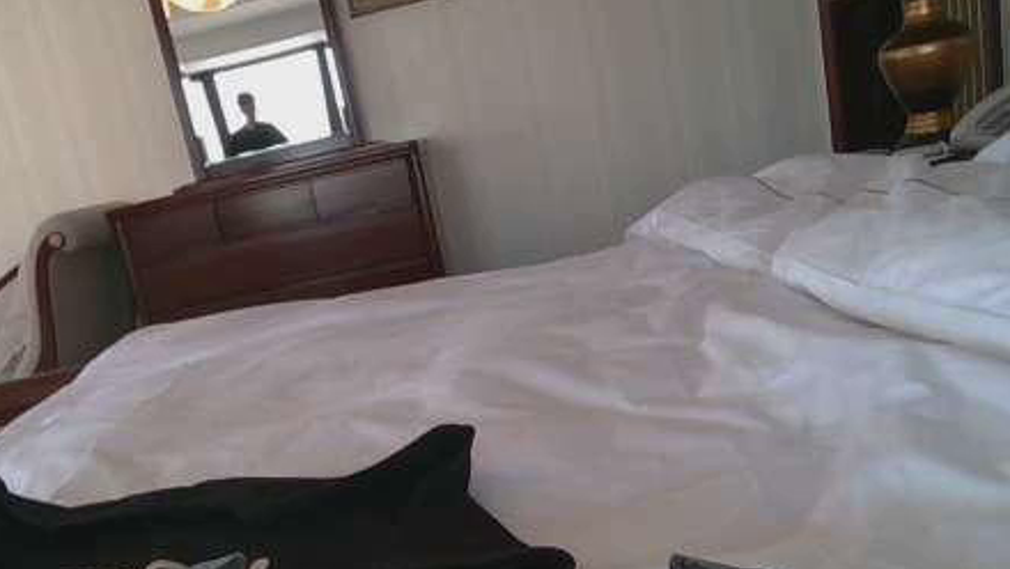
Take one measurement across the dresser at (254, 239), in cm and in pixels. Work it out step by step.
Real span ≈ 113.4 cm
Opposite edges: (128, 265), (429, 204)
Span in the image = √((429 − 128)² + (265 − 204)²) = 307 px
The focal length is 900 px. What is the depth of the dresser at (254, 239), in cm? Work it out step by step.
Depth = focal length × real span / span in the image = 900 × 113.4 / 307 = 332.4 cm
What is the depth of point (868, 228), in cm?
99.9
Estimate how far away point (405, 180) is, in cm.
318.5
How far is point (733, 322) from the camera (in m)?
0.93
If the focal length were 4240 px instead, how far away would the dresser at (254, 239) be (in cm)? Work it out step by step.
Depth = focal length × real span / span in the image = 4240 × 113.4 / 307 = 1566.2 cm
